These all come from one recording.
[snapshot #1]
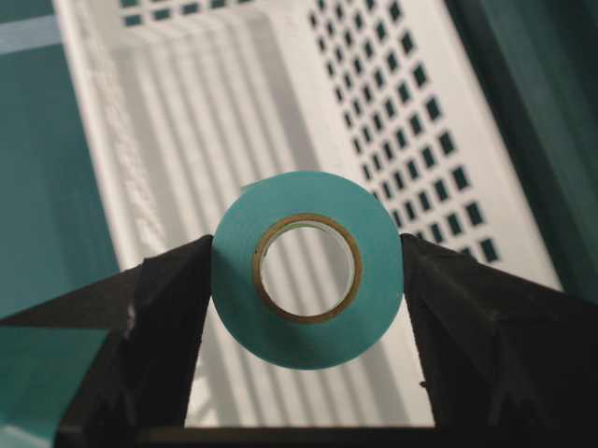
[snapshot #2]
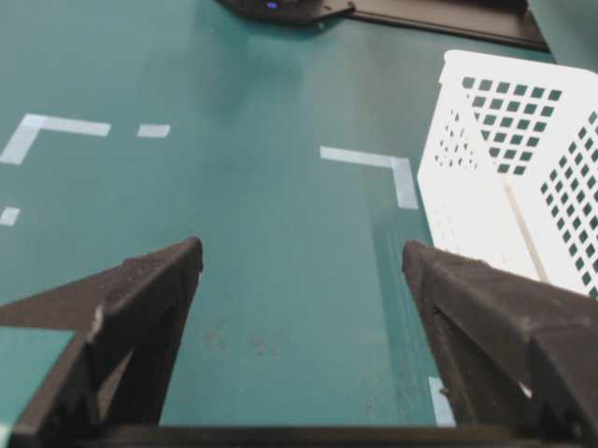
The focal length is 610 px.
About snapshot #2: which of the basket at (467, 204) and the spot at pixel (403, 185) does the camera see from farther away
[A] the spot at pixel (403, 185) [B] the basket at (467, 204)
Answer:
[A]
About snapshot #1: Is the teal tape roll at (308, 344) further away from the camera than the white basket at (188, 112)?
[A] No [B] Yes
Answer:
[A]
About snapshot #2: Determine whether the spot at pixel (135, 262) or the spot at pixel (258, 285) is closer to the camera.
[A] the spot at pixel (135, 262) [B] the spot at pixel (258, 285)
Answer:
[A]
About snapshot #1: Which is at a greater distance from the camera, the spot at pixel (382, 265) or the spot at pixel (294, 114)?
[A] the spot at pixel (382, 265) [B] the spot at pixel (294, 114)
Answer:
[B]
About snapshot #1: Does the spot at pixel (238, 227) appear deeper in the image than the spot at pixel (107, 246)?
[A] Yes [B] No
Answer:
[B]
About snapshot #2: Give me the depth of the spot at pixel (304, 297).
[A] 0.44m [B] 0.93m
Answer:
[A]
